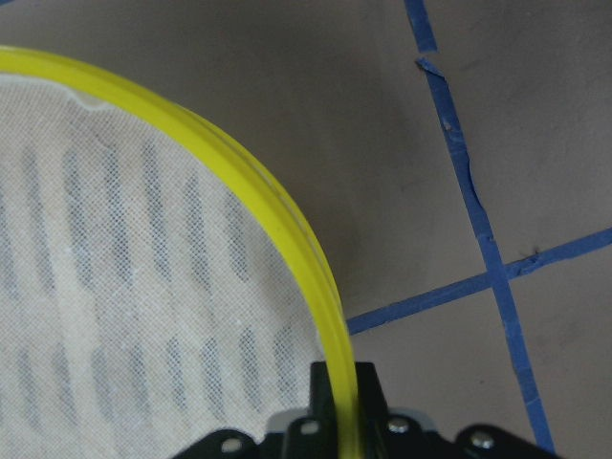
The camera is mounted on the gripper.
Estimate the distance between the camera and the point at 421,234. (in inches)
About 10.1 inches.
please estimate depth for the point at 427,204
(in inches)
About 10.0 inches.
How far is the point at 114,409 from me, looking through this camera, in inches?
About 6.5 inches.
Taking 5 inches as the threshold, is the point at 443,368 beyond it from the camera?
Yes.
